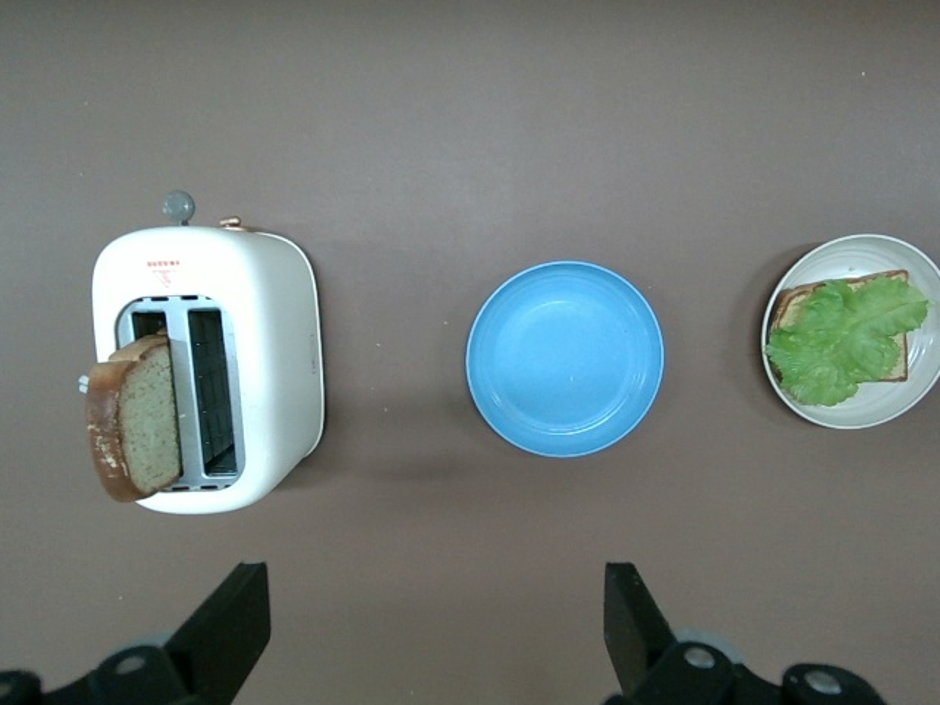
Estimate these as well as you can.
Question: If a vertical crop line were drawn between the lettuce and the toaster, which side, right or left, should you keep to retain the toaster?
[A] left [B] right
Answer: A

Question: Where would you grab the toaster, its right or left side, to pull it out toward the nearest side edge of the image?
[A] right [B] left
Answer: B

